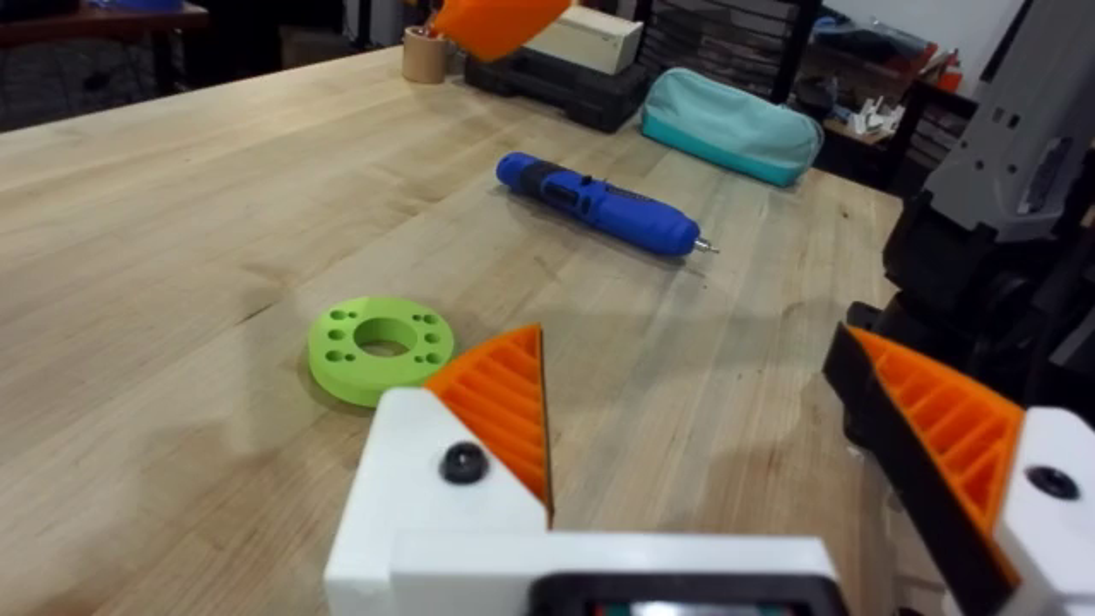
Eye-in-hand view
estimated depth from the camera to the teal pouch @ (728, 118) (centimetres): 81.2
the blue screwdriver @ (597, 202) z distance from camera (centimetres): 57.8
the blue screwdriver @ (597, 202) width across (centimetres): 4.3
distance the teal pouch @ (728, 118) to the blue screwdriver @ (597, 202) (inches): 13.3
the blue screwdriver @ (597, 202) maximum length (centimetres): 22.6
